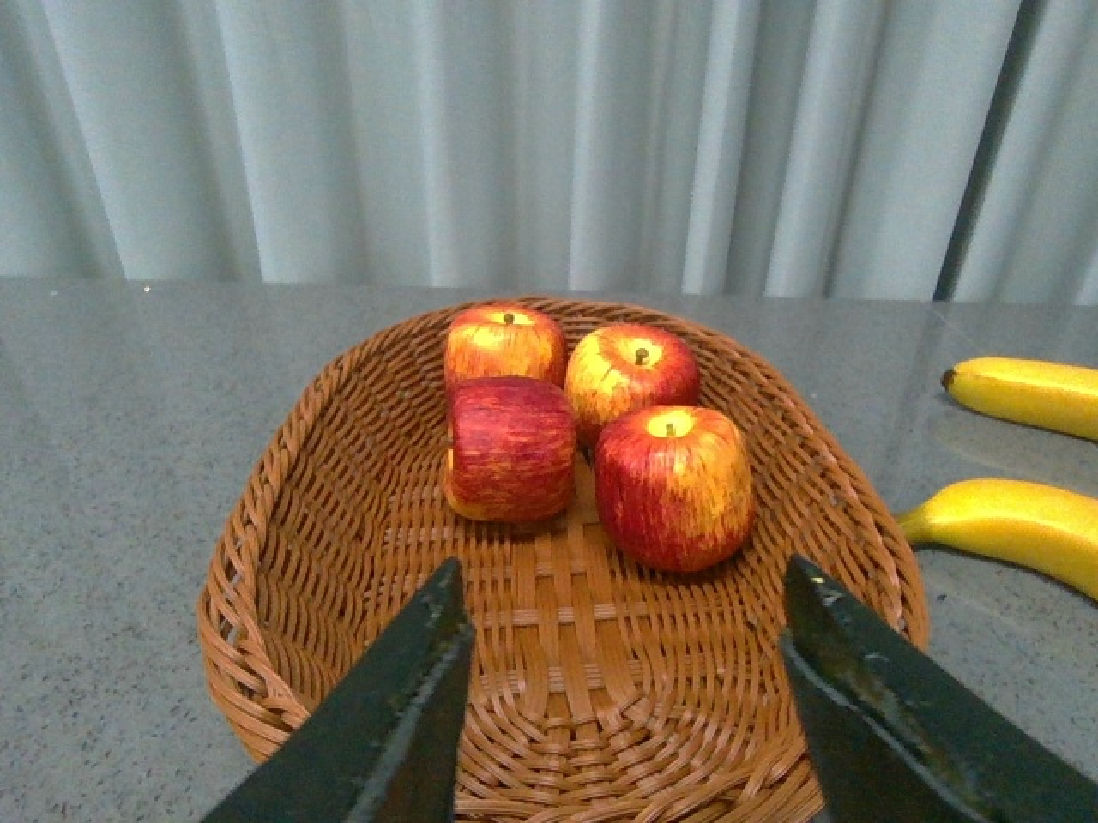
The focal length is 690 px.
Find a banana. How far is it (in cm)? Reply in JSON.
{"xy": [1035, 393], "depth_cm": 42.7}
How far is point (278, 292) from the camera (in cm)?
64.8
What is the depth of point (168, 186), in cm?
62.9
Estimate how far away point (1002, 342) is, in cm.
56.8
